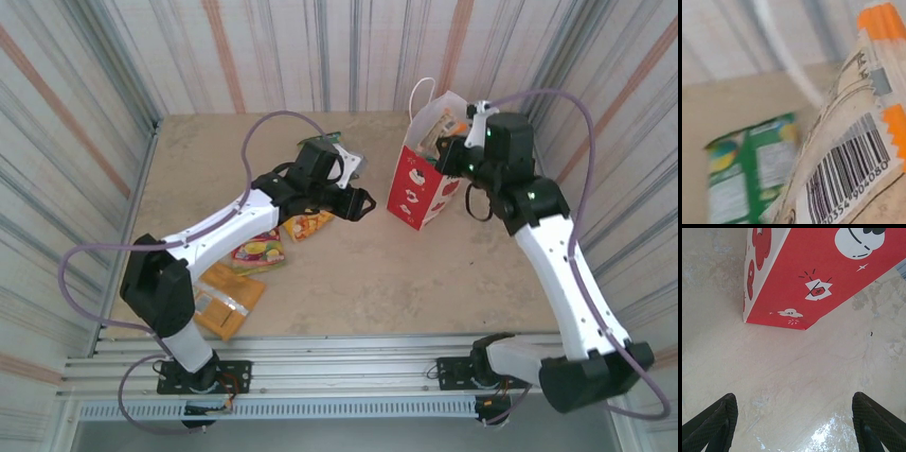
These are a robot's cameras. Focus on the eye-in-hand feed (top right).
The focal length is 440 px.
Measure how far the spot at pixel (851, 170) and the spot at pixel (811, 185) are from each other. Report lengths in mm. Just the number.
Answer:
16
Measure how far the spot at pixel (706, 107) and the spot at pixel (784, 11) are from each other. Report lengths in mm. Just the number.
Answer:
202
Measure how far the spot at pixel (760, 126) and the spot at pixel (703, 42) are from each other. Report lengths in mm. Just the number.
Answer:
171
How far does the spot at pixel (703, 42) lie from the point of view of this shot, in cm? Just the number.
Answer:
65.9
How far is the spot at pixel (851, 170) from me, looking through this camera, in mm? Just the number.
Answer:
83
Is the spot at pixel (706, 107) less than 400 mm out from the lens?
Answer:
no
